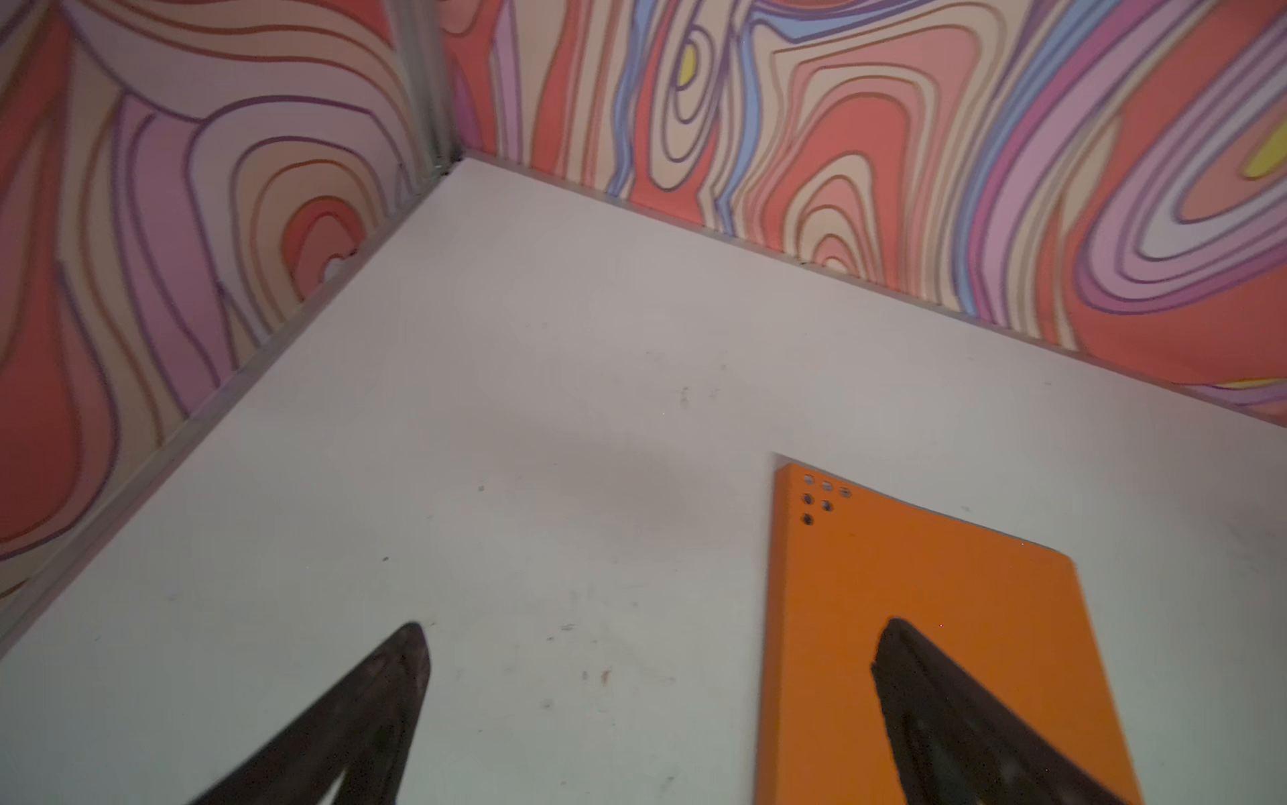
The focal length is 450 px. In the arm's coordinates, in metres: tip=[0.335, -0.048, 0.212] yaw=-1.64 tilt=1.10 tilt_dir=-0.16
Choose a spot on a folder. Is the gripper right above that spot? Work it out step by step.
Folder: at (905, 579)
Going straight down, the gripper lands at: (582, 713)
Offset right in the image ≈ 0.226 m
Offset up in the image ≈ 0.074 m
Image right, in the arm's axes = (cos(yaw), sin(yaw)) = (cos(-1.64), sin(-1.64)) = (-0.069, -0.998)
Image up, in the arm's axes = (-sin(yaw), cos(yaw)) = (0.998, -0.069)
Move = offset right × image right + offset up × image up = 0.226 × (-0.069, -0.998) + 0.074 × (0.998, -0.069) = (0.058, -0.231) m
New position = tip + move = (0.335, -0.048) + (0.058, -0.231) = (0.393, -0.279) m
Length of the move = √(0.058² + (-0.231)²) = 0.238 m
Lined up (within 0.02 m)? 0.238 ≥ 0.02, so no
